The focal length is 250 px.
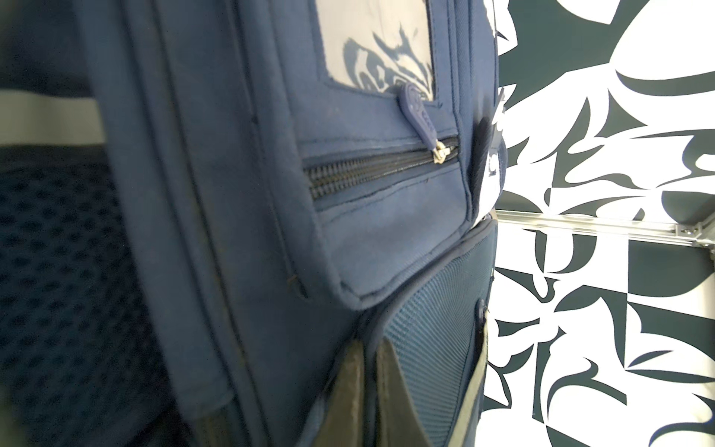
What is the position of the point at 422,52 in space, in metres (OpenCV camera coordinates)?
(0.029, -0.074, 0.121)

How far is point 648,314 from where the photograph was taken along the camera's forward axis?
570 mm

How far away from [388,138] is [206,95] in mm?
57

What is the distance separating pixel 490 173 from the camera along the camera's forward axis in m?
0.178

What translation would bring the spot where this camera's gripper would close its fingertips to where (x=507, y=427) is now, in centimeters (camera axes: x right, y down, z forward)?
(36.0, 44.3, 52.6)

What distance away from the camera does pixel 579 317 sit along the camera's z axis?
628mm

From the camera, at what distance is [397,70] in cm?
10.1

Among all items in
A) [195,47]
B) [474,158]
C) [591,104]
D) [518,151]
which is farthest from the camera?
[518,151]

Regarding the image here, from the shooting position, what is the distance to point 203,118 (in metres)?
0.052

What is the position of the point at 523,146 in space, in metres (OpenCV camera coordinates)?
(0.334, -0.137, 0.523)

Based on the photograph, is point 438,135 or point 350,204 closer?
point 350,204

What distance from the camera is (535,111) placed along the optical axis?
439 mm

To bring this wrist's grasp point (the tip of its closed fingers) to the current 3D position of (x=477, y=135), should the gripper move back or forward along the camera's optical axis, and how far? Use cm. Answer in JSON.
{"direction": "forward", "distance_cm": 8.3}

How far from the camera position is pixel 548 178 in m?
0.587

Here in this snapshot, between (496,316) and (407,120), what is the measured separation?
30.70 inches

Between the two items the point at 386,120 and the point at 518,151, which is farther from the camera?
the point at 518,151

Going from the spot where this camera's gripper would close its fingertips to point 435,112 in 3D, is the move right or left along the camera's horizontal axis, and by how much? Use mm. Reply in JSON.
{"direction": "right", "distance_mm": 38}

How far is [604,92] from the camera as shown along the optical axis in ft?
1.227

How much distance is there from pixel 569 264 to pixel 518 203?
196mm

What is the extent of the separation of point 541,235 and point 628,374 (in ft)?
1.109

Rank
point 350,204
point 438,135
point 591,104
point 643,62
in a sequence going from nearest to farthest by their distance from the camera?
point 350,204 < point 438,135 < point 643,62 < point 591,104

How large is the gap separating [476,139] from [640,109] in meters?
0.411

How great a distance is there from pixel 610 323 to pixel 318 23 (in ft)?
2.796

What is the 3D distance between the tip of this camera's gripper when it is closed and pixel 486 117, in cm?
18.0

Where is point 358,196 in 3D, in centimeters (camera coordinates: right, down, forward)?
(-0.1, -0.6, 7.8)

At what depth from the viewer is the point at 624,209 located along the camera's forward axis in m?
0.600

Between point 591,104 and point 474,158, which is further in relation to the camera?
point 591,104
